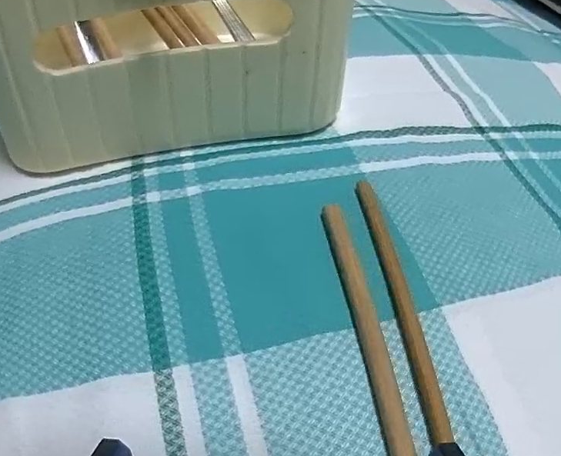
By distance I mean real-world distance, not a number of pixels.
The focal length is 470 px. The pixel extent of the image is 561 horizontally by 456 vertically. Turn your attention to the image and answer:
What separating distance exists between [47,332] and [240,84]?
0.118 meters

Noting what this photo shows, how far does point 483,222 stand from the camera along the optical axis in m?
0.180

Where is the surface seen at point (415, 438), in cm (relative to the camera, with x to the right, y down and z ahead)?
(3.7, 5.6, 11.7)

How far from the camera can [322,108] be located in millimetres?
207

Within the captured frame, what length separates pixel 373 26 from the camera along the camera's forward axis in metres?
0.315

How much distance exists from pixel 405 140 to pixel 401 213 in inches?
2.04

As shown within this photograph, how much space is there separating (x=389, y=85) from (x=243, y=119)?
3.84 inches

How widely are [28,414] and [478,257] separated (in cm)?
16.1

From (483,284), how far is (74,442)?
14.2cm

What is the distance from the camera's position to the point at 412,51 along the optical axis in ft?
0.943

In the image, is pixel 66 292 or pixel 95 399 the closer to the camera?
pixel 95 399

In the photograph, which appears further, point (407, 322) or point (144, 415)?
point (407, 322)

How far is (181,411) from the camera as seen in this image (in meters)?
0.120

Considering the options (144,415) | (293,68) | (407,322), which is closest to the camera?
(144,415)

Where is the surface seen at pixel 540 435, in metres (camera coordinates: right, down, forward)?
(0.079, 0.058, 0.117)

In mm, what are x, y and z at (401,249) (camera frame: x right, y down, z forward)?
(43, 7, 166)

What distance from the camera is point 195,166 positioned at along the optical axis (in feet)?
0.635

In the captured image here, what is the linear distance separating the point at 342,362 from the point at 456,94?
187mm

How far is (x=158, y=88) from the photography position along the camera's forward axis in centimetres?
17.9

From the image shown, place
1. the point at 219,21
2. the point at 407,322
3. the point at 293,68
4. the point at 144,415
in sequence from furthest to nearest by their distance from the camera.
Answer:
1. the point at 293,68
2. the point at 219,21
3. the point at 407,322
4. the point at 144,415

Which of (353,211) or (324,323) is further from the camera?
(353,211)

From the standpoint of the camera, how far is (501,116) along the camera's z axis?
9.55 inches

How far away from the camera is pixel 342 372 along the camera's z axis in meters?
0.131
